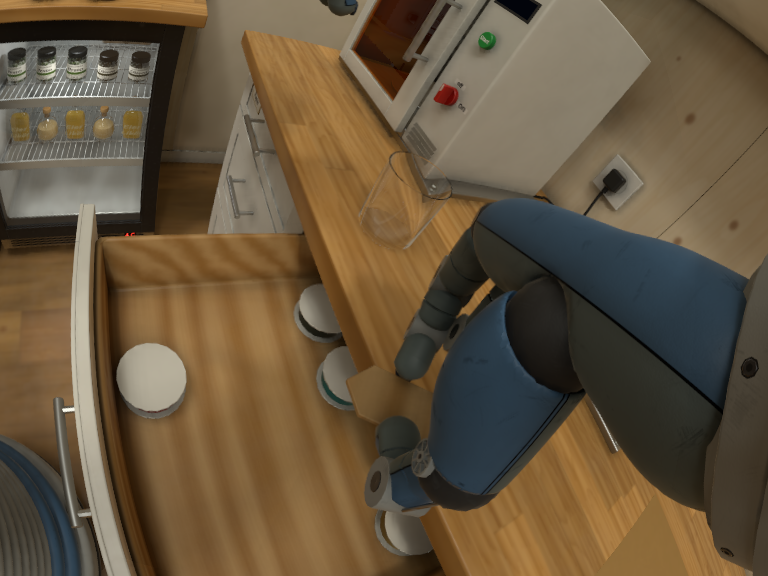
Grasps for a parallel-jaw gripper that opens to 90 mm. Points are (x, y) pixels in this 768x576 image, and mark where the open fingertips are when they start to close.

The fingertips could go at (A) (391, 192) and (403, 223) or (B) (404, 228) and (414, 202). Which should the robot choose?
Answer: B

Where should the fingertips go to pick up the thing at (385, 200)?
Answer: [[367, 181], [436, 227]]

